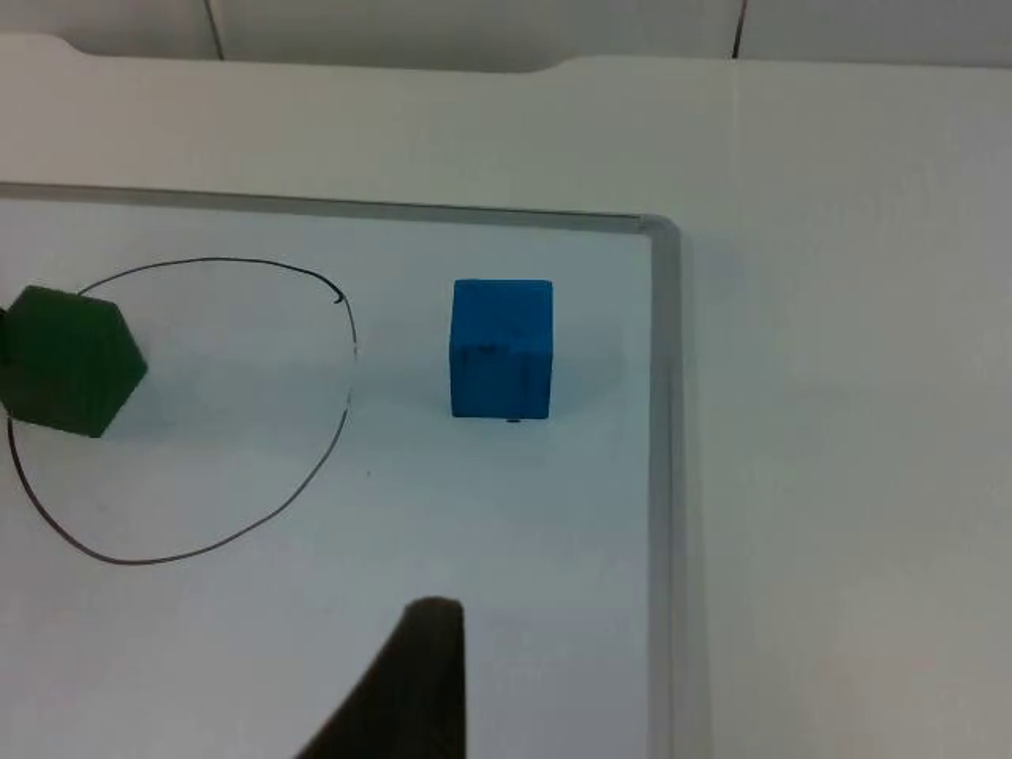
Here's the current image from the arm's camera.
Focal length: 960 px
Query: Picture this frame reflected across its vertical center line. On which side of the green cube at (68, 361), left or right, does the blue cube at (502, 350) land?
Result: left
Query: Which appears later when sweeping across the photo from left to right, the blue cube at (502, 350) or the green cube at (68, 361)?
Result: the blue cube
